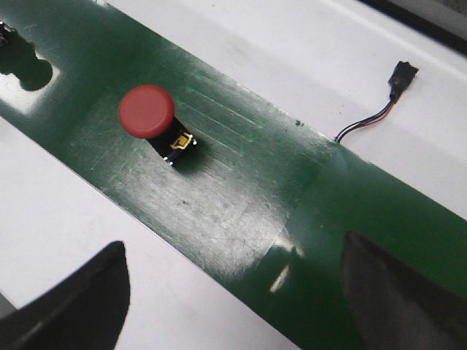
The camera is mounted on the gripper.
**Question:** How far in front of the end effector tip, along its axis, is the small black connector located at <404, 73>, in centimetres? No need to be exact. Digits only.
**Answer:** 27

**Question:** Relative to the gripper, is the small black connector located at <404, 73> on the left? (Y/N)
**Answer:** N

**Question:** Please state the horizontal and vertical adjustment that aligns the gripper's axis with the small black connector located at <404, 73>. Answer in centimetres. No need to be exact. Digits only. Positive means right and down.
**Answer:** (17, -3)

